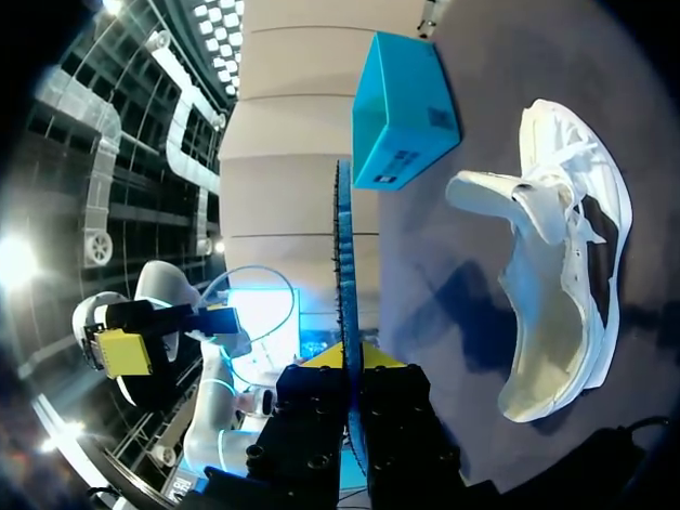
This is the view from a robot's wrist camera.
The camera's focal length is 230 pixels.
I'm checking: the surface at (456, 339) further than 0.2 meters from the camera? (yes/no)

Yes

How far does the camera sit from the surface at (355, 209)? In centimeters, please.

Around 186.7 centimeters.

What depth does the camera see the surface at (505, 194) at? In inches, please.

It's roughly 3.2 inches from the lens.

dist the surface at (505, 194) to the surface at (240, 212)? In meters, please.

~1.984 meters

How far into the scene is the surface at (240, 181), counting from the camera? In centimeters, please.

I'd say 172.6 centimeters.

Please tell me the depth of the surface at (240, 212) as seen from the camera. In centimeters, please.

Somewhere near 180.5 centimeters.

